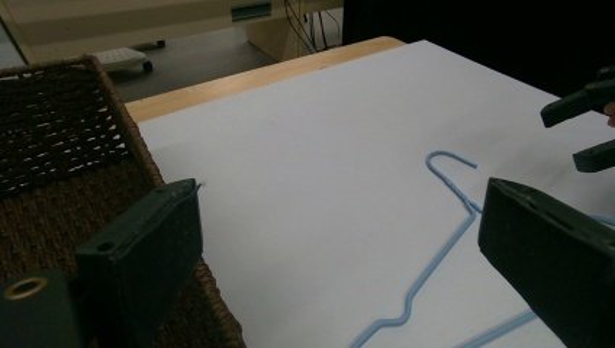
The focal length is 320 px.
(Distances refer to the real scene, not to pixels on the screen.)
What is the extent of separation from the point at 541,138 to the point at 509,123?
45mm

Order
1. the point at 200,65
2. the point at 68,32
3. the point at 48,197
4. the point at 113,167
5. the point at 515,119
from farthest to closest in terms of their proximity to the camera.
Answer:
the point at 200,65
the point at 68,32
the point at 515,119
the point at 113,167
the point at 48,197

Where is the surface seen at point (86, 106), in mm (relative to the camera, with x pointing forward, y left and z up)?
(306, 217, 66)

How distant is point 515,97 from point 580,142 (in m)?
0.12

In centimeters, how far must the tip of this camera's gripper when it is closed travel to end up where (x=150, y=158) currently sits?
12.6

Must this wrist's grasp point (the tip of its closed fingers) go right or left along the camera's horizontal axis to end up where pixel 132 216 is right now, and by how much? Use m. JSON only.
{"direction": "left", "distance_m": 0.049}

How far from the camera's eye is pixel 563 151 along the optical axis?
1.360 ft

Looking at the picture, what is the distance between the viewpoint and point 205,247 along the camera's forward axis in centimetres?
28.4

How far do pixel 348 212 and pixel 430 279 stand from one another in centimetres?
9.7

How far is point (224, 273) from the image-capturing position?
10.48 inches

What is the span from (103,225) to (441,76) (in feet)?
1.81

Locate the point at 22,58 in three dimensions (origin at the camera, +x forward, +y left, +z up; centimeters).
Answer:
(107.2, 97.8, 39.6)

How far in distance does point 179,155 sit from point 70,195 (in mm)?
112

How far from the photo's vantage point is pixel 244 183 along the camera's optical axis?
1.129 feet

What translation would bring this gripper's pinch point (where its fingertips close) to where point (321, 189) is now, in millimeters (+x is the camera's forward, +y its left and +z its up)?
(231, -5, -9)

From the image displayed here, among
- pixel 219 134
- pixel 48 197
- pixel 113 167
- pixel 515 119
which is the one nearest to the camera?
pixel 48 197

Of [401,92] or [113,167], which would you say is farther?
[401,92]

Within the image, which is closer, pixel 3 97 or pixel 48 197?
pixel 3 97

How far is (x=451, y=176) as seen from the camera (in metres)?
0.37

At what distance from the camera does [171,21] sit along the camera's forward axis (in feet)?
4.22

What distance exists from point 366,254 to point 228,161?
189 mm

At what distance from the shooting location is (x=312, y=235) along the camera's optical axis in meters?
0.30

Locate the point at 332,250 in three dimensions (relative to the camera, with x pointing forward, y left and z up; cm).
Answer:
(28.9, -2.3, -7.0)

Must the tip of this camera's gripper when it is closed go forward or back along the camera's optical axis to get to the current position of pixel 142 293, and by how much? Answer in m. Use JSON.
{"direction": "back", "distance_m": 0.048}

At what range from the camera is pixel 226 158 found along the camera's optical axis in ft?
1.22

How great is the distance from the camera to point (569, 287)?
0.07 m

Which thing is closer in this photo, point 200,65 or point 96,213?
point 96,213
